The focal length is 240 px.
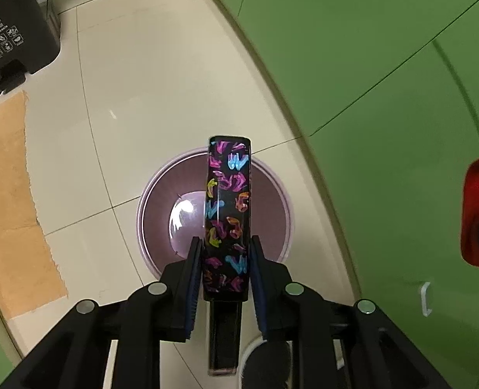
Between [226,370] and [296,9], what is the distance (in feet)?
1.711

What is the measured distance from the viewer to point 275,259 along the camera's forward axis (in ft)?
1.090

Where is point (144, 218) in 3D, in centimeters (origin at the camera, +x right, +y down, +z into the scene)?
(-12.1, 3.1, 28.6)

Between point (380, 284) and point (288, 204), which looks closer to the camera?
point (288, 204)

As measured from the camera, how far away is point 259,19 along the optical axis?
463 millimetres

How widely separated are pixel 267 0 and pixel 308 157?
400mm

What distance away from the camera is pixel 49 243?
1.361 ft

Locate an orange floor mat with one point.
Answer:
[5,198]

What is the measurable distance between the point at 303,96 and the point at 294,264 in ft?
1.251

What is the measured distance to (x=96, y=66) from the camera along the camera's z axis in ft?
1.629

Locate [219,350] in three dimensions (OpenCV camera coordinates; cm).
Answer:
(-0.8, 7.6, 9.7)

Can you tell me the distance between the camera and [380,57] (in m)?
0.256

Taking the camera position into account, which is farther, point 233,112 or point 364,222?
point 233,112

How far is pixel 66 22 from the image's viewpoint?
0.489m

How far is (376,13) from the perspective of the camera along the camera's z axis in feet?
0.710

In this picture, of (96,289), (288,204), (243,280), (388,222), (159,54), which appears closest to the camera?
(243,280)

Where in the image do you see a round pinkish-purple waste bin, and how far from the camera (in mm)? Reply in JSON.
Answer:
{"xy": [161, 213], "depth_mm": 369}

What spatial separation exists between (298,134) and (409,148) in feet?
1.102

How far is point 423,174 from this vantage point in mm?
273
